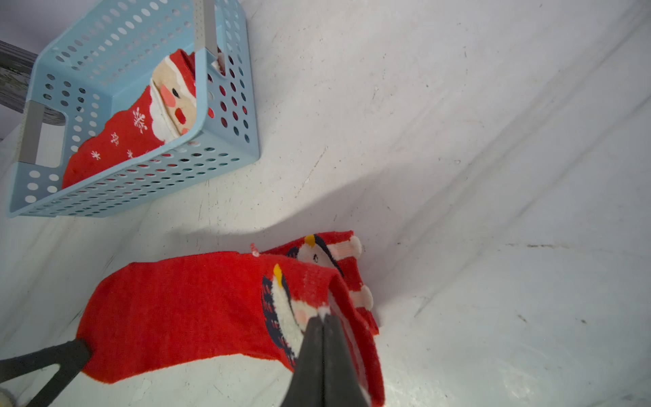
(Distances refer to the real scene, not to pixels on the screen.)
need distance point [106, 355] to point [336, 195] approx. 21.7 cm
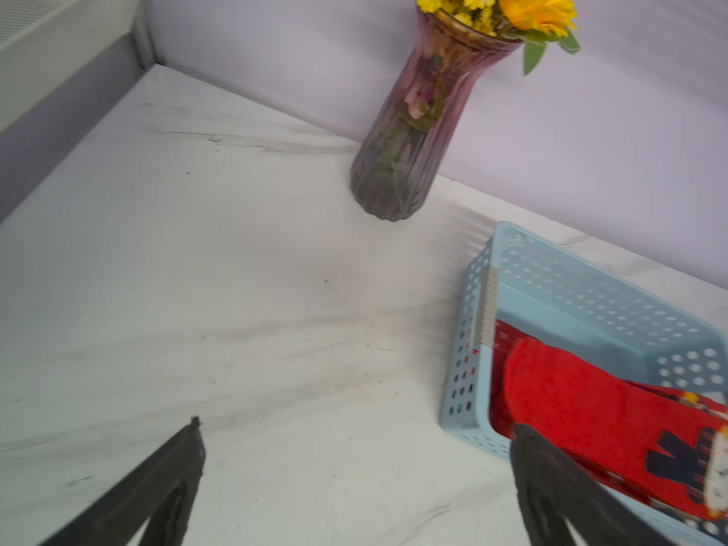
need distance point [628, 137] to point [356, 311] approx. 40.6 cm
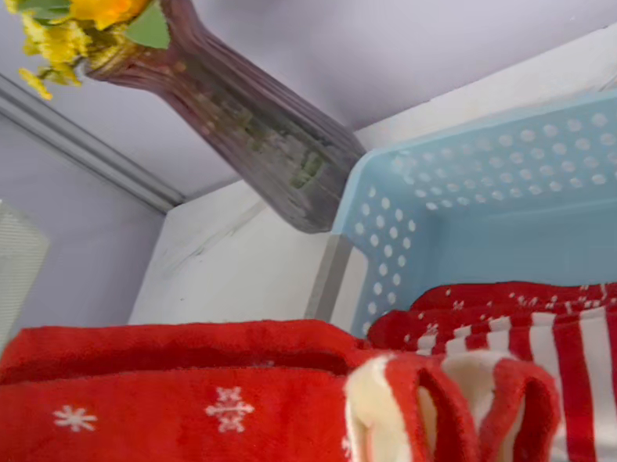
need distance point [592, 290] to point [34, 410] approx. 27.2 cm
